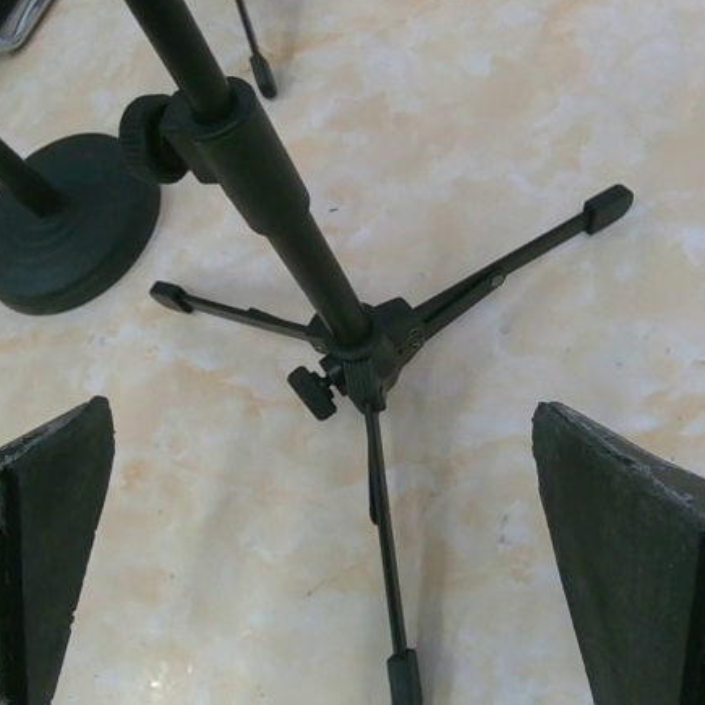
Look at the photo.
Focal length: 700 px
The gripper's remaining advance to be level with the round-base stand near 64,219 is 19.5cm.
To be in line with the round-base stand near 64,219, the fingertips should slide 13.9cm left.
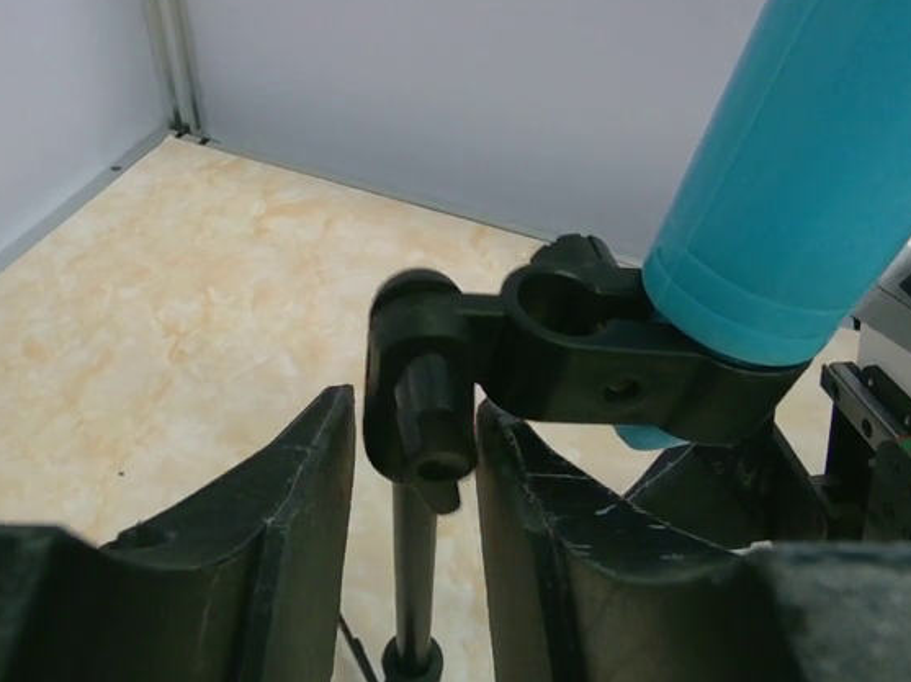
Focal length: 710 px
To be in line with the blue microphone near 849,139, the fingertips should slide 5.3cm right.
